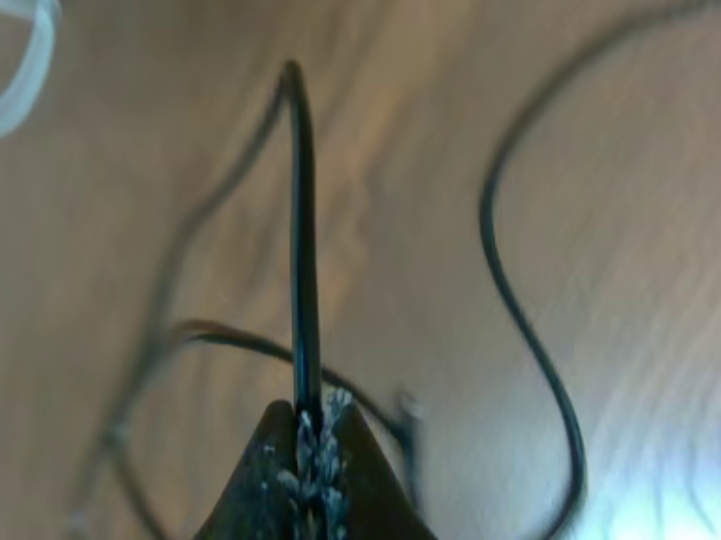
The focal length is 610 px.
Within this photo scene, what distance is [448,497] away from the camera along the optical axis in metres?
0.278

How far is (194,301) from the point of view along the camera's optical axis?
28.8 centimetres

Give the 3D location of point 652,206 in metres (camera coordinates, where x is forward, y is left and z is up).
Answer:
(0.266, -0.121, 0.027)

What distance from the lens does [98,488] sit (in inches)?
11.64

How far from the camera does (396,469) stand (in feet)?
0.917

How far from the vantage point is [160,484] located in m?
0.292

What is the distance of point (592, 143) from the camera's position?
0.879 ft

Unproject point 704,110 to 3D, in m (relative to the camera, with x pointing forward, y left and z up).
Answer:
(0.263, -0.141, 0.066)

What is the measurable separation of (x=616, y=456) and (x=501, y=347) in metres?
0.064

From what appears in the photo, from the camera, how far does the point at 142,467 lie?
29.3 centimetres

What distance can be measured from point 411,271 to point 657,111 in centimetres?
12.2

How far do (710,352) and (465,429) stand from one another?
0.104m

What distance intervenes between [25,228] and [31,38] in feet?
0.324

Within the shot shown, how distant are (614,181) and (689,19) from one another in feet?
0.240

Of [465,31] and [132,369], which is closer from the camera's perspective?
[465,31]

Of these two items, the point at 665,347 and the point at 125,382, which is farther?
the point at 125,382

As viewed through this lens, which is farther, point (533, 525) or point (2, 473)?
point (2, 473)

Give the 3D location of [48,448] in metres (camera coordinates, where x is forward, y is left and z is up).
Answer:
(0.298, 0.159, -0.091)

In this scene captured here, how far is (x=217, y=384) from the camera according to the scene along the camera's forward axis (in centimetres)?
28.8

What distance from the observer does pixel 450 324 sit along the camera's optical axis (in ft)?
0.905

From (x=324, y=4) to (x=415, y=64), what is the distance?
52 millimetres
